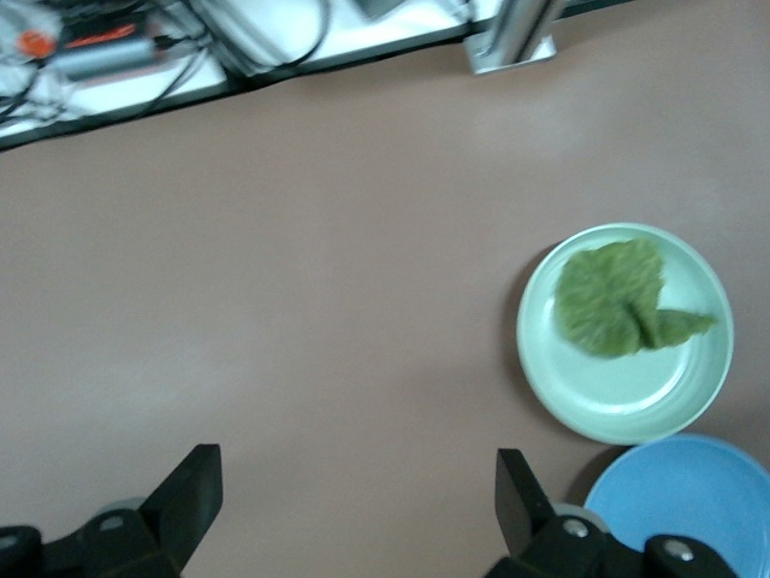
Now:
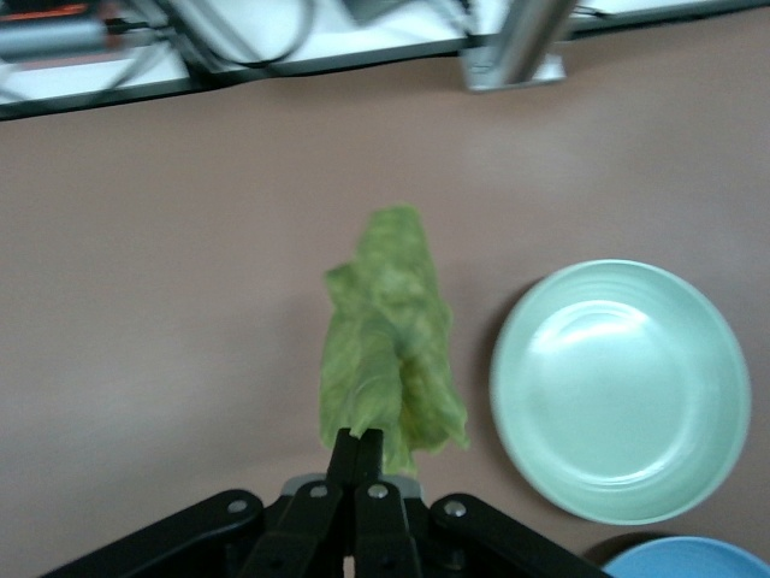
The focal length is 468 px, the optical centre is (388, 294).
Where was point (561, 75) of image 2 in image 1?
[553, 52]
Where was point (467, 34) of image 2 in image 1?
[468, 21]
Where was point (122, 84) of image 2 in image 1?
[169, 93]
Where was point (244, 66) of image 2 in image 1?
[275, 68]
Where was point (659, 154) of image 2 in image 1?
[648, 118]
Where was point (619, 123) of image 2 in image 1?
[610, 92]
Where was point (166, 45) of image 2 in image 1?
[205, 52]
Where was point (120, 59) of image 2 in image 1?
[168, 70]
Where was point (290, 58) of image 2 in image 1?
[313, 56]
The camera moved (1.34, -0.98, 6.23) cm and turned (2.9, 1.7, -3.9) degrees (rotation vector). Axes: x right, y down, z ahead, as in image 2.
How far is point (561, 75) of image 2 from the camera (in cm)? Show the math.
Same point in image 1: (553, 52)
Lens distortion: small
With the camera's turn undone = (553, 52) rotated by (-2.9, -1.7, 3.9) degrees = (549, 94)
Disparity in y = 94 − 75 = 19 px
Pixels from centre = 94 − 294 = -200 px
Depth = (focal length × move down − pixels from centre × move ahead) ÷ disparity = (468 × (-0.98) − (-200) × 6.23) ÷ 19 = (-458.64 − (-1246)) ÷ 19 = 787.36 ÷ 19 = 41.4 cm
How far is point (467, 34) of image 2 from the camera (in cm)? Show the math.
Same point in image 1: (468, 21)
Lens distortion: small
With the camera's turn undone = (468, 21) rotated by (-2.9, -1.7, 3.9) degrees = (469, 58)
Disparity in y = 58 − 34 = 24 px
Pixels from centre = 58 − 294 = -236 px
Depth = (focal length × move down − pixels from centre × move ahead) ÷ disparity = (468 × (-0.98) − (-236) × 6.23) ÷ 24 = (-458.64 − (-1470.28)) ÷ 24 = 1011.64 ÷ 24 = 42.2 cm
